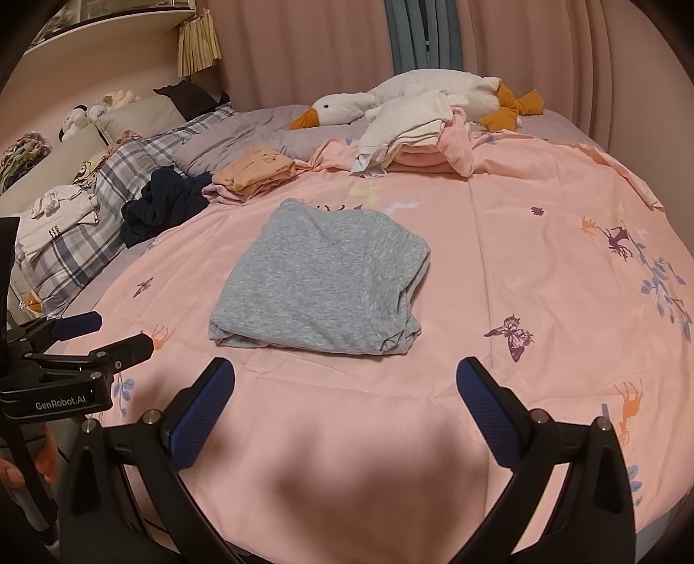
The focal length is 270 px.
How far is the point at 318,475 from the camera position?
17.5cm

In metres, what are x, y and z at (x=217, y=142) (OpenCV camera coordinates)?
(-0.492, -0.538, 0.818)

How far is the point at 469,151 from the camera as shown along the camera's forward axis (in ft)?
1.513

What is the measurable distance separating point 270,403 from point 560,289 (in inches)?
14.39

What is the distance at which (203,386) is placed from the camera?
0.268 ft

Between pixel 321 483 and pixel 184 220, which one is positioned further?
pixel 184 220

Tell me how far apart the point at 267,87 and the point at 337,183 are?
3.939 feet

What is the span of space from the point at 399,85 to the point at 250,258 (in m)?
0.849

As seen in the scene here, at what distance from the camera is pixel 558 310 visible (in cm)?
24.3

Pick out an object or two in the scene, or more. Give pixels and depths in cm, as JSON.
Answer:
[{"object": "pink printed bedspread", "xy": [521, 269], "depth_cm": 30.6}, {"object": "plush goose", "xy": [347, 106], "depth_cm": 83.2}, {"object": "crumpled navy garment", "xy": [161, 204], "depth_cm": 51.9}, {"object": "grey garment", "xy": [317, 282], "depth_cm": 30.1}]

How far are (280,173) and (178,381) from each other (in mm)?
521

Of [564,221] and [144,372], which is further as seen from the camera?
[564,221]

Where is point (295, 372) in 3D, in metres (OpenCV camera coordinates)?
(-0.052, 0.088, 0.252)

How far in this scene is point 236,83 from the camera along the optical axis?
117.4 centimetres

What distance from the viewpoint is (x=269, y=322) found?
0.867ft

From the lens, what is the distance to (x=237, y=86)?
46.91 inches

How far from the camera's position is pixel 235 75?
3.721 feet

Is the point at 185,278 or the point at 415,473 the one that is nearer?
the point at 415,473
